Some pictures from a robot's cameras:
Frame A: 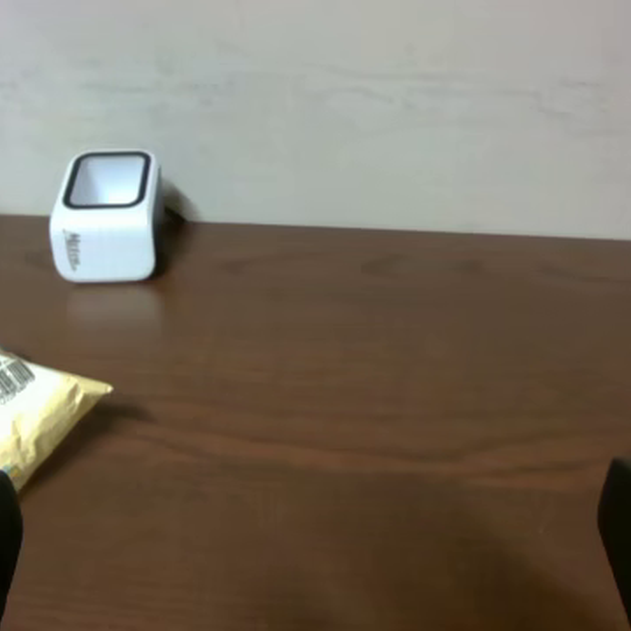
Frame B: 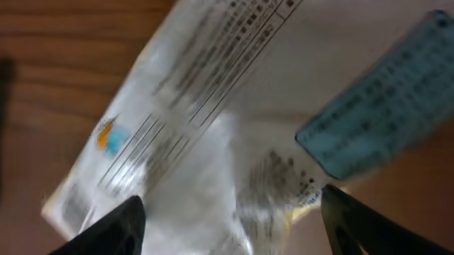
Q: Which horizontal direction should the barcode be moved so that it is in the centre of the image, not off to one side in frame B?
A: right
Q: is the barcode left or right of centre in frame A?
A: left
